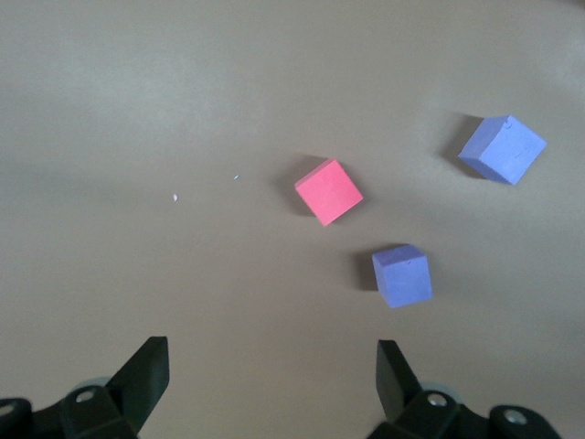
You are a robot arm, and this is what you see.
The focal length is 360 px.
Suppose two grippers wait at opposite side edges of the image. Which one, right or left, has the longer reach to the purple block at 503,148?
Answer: left
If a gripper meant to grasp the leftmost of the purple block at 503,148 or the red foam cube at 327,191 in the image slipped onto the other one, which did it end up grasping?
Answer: the purple block
